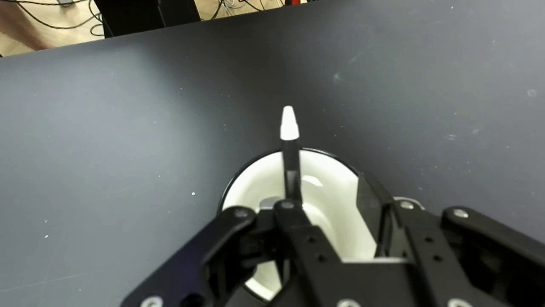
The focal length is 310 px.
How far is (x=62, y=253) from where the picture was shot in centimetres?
24.8

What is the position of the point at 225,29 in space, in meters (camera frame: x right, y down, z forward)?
(-0.057, -0.147, 0.365)

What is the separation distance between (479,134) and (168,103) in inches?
12.34

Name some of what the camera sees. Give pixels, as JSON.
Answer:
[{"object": "pen", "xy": [291, 151]}]

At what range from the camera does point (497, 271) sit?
10.9 cm

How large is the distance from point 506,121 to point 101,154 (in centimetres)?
40.0

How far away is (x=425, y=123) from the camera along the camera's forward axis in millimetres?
316

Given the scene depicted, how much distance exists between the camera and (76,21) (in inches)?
48.69

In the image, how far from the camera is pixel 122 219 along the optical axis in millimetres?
262

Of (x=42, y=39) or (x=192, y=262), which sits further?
(x=42, y=39)

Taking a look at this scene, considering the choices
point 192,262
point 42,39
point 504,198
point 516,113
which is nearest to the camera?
point 192,262

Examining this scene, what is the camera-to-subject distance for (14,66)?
328mm

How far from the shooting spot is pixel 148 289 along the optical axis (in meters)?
0.08

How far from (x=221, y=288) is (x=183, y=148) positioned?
209 millimetres

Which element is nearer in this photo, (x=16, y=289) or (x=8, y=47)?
(x=16, y=289)

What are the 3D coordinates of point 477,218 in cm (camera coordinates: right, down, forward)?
(7.5, 2.3, 11.5)

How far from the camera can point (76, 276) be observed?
9.50 inches

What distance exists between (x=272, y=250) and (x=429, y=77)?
30.7 cm
